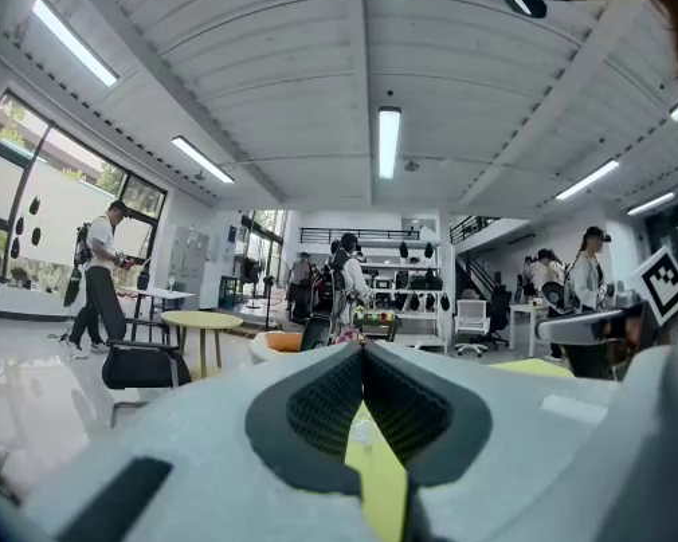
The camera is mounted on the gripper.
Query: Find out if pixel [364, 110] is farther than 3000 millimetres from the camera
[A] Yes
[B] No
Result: B
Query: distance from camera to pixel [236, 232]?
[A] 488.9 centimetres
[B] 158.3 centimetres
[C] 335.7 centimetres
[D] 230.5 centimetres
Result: A
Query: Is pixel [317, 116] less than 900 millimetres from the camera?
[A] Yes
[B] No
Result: B
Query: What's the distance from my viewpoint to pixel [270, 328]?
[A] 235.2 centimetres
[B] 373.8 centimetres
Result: B
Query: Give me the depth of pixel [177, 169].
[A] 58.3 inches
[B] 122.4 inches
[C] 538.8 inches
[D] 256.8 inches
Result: B
